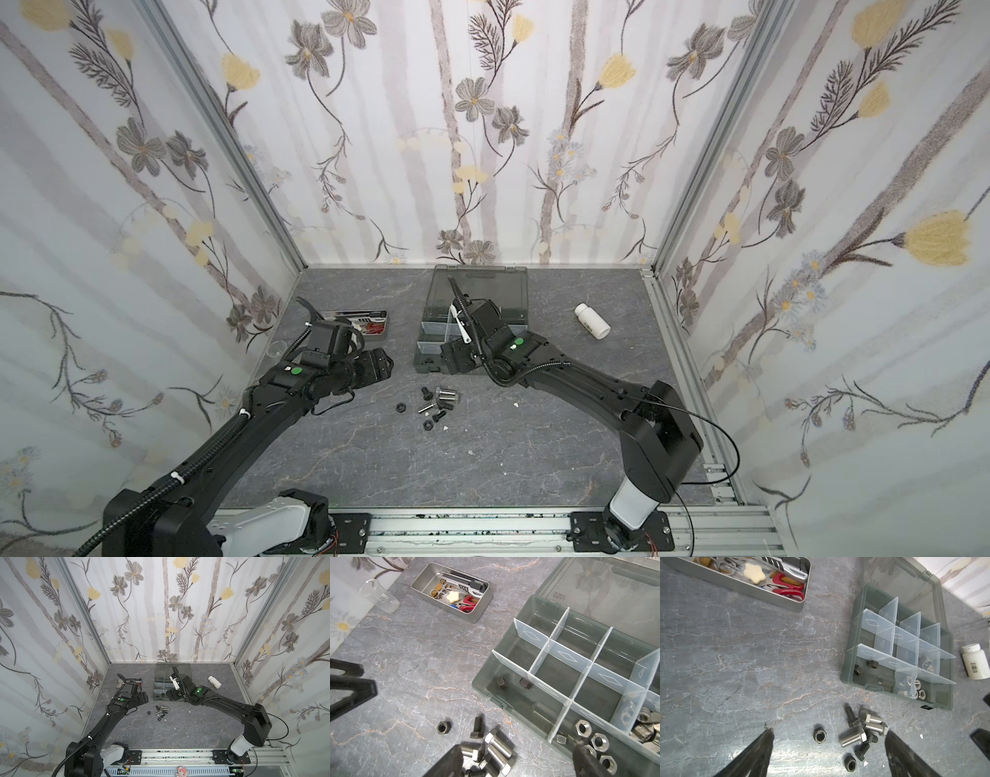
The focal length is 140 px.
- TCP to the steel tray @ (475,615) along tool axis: 27.1 centimeters
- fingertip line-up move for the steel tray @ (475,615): left 9.1 centimeters, up 6.3 centimeters
